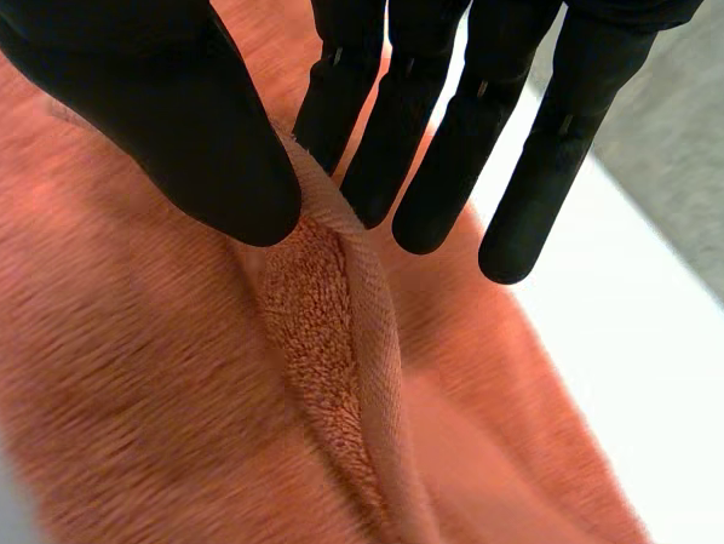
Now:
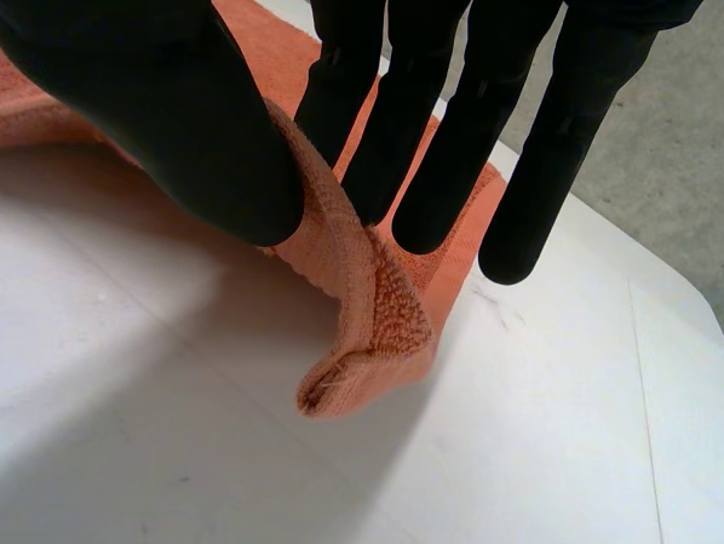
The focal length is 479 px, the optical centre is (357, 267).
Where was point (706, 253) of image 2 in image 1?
out of view
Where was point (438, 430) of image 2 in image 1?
out of view
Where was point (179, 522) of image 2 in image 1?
out of view
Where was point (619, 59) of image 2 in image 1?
on the gripper
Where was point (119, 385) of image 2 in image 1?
out of view
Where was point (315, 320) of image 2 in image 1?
out of view
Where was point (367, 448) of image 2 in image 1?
out of view
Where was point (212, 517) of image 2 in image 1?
out of view
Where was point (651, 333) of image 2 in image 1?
out of view
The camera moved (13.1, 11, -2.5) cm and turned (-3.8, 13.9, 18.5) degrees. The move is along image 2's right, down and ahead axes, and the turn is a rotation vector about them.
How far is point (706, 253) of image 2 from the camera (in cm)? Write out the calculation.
Match in image 1: out of view, so can't triangulate
Depth ≈ 56.0 cm
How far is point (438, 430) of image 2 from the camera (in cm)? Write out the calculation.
Match in image 1: out of view, so can't triangulate
Depth ≈ 17.9 cm
